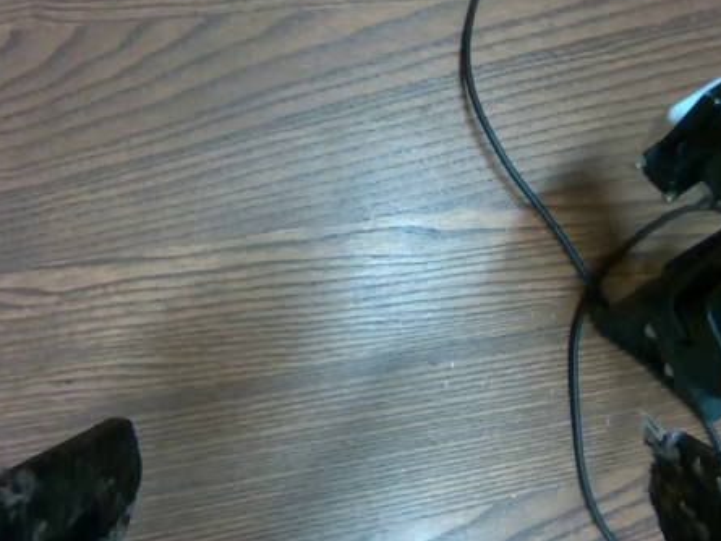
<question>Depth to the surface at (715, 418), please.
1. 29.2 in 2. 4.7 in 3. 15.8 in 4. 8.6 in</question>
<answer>4. 8.6 in</answer>
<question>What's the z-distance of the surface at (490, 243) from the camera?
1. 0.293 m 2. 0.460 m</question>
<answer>1. 0.293 m</answer>
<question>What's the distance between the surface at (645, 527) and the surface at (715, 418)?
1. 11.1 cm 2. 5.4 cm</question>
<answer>1. 11.1 cm</answer>
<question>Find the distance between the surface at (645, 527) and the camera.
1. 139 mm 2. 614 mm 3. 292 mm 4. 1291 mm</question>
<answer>3. 292 mm</answer>
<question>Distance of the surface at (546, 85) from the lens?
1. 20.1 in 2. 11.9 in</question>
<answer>2. 11.9 in</answer>
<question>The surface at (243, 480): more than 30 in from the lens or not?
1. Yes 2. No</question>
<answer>2. No</answer>
